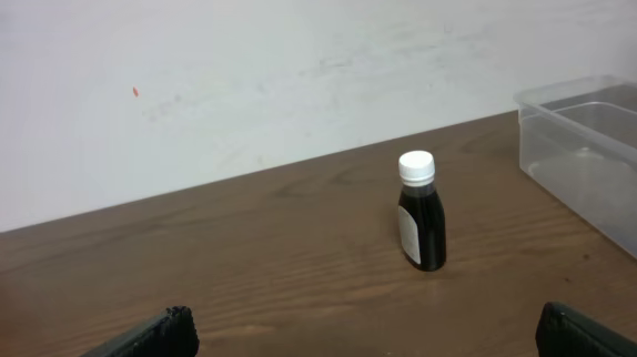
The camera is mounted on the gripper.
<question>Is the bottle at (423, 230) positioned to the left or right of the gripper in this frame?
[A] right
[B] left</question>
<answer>[A] right</answer>
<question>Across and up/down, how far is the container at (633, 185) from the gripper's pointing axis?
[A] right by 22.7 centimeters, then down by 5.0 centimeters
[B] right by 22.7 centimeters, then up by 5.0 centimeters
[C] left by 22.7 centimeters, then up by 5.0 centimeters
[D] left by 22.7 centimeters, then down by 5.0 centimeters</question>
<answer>[A] right by 22.7 centimeters, then down by 5.0 centimeters</answer>
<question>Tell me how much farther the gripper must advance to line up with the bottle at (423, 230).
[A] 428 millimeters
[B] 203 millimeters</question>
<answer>[B] 203 millimeters</answer>
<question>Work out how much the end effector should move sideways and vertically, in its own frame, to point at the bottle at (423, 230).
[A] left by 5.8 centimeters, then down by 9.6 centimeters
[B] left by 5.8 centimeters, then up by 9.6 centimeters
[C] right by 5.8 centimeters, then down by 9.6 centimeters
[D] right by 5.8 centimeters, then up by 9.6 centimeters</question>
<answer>[C] right by 5.8 centimeters, then down by 9.6 centimeters</answer>
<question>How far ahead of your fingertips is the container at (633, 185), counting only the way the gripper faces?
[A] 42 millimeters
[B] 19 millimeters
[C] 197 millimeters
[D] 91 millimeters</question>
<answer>[C] 197 millimeters</answer>
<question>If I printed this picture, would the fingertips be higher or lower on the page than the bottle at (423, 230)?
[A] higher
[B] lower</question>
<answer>[B] lower</answer>
